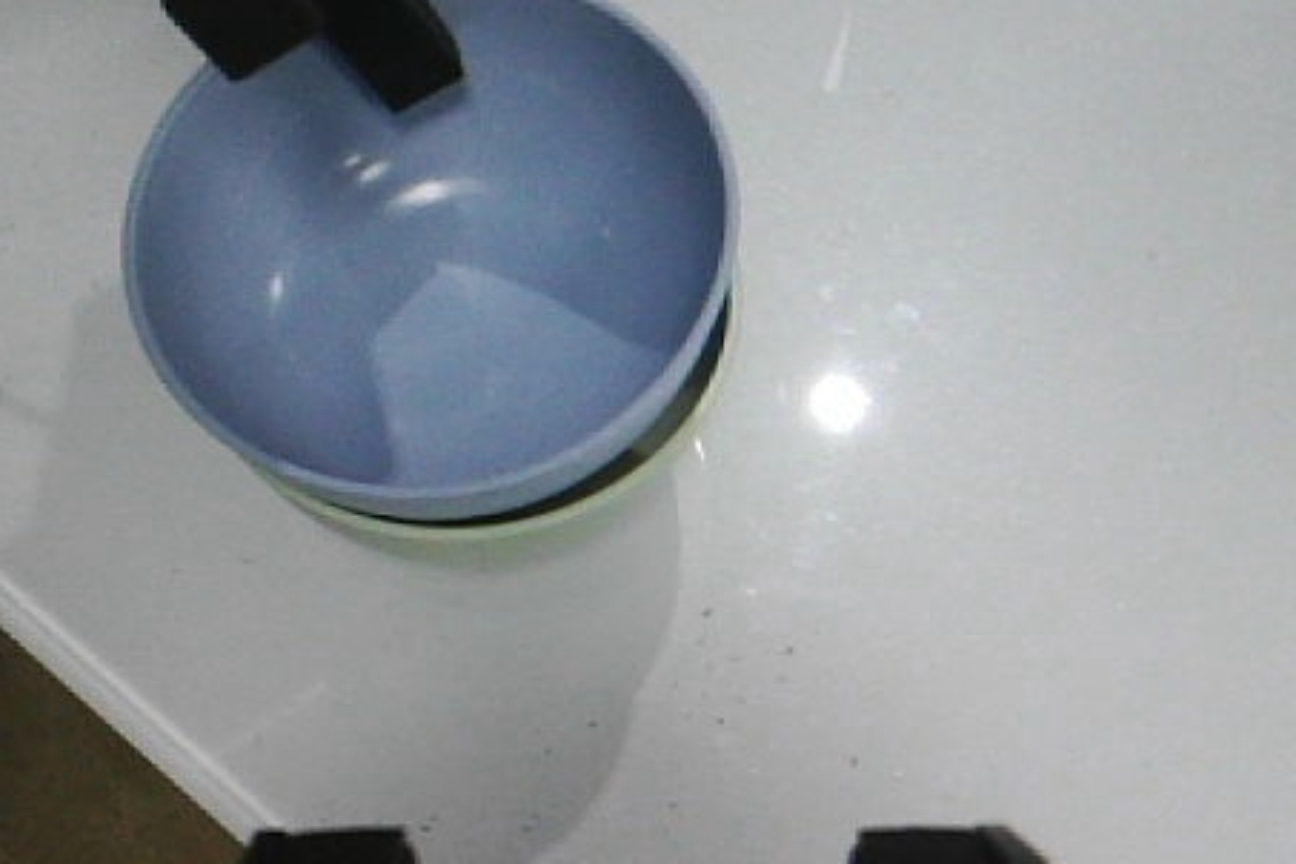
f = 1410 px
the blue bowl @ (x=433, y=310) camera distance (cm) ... 38.9
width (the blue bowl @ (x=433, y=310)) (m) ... 0.140
